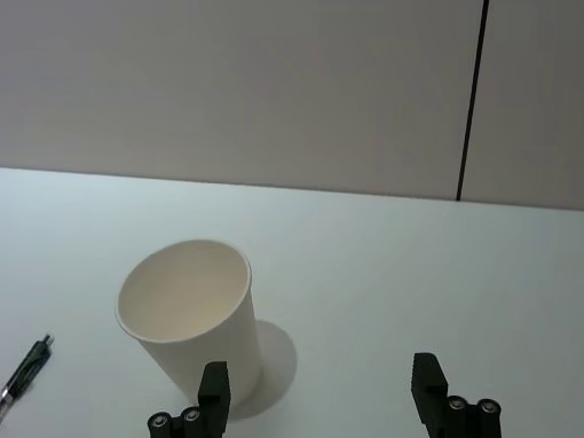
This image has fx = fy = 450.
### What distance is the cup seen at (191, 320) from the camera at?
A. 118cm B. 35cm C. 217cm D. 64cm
B

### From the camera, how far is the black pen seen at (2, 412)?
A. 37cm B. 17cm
A

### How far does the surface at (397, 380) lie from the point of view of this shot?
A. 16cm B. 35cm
B

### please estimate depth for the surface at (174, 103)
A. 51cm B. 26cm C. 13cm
A

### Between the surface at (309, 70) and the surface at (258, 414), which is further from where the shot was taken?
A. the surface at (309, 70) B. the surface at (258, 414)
A

